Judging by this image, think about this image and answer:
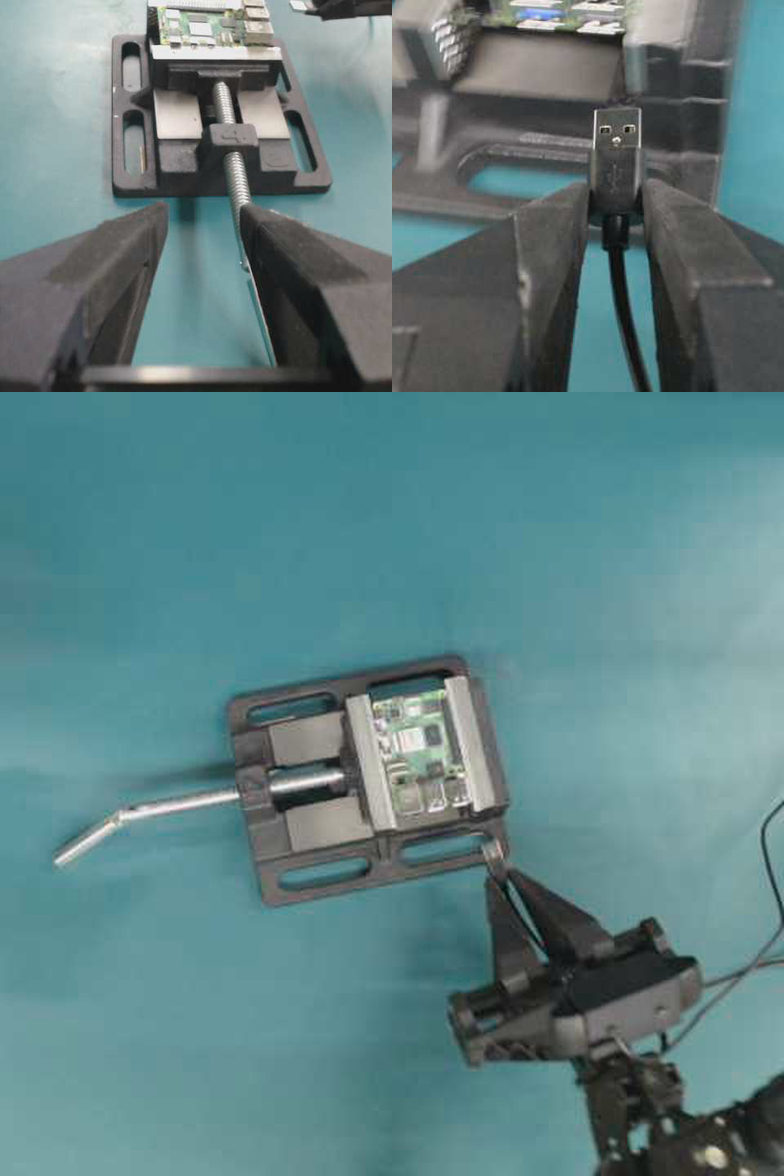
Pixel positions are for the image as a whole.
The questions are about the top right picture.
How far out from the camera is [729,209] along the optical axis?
0.746 feet

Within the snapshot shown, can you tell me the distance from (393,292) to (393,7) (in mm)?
154

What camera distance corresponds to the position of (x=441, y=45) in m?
0.22

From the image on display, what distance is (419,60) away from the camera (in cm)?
22.1

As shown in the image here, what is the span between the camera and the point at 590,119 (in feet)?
0.75

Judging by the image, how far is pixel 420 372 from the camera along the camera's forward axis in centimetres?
7.0

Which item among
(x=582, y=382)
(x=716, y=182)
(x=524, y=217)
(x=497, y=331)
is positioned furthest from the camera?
(x=716, y=182)

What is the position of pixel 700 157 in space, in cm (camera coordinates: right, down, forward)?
(3.6, -1.2, 22.9)

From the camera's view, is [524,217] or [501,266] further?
[524,217]

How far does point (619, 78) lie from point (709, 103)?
31 mm

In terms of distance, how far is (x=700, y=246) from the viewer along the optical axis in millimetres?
104

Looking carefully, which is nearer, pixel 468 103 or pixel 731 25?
pixel 731 25

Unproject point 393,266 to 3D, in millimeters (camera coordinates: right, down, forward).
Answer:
(-60, 22, 228)

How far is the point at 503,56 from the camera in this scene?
9.33 inches

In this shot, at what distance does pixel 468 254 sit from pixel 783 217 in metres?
0.15

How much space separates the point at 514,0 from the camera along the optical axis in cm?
20.3

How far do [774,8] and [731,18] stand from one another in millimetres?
82

